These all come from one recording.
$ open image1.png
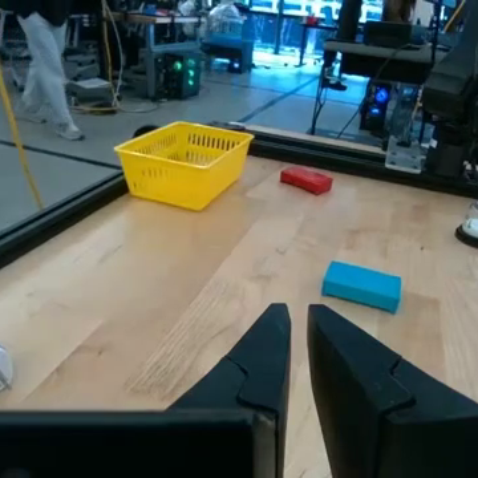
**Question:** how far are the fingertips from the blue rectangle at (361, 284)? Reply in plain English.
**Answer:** From the end effector fingertips to the blue rectangle at (361, 284) it is 25.1 centimeters.

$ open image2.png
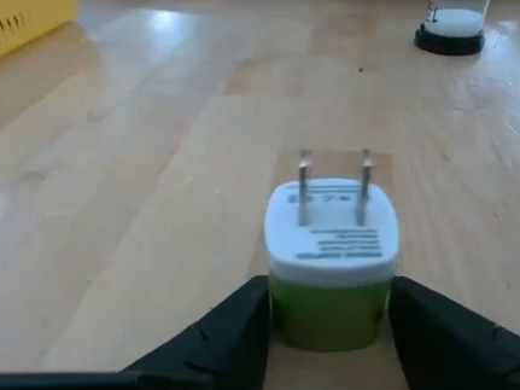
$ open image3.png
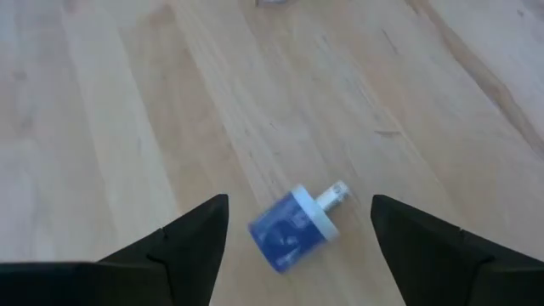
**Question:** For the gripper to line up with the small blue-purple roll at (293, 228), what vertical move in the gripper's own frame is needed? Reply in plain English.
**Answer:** In the end effector frame, the vertical misalignment between the approach axis and the small blue-purple roll at (293, 228) is 1.8 centimeters down.

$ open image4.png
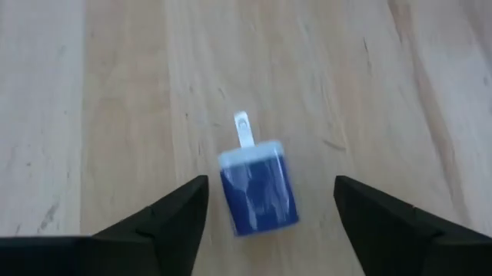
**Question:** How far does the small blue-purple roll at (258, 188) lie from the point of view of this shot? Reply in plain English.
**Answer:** The depth at the small blue-purple roll at (258, 188) is 10.1 centimeters.

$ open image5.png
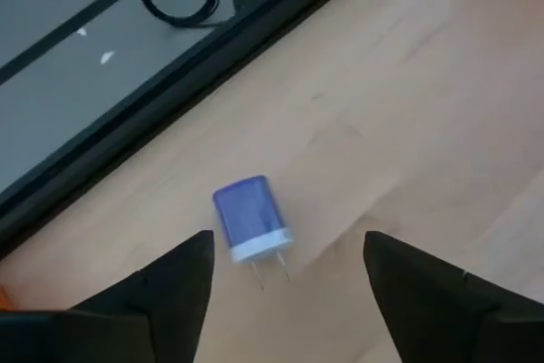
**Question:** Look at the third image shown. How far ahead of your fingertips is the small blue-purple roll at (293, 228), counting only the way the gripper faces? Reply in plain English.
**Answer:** The along-axis distance from the fingertips to the small blue-purple roll at (293, 228) works out to 1.0 centimeters.

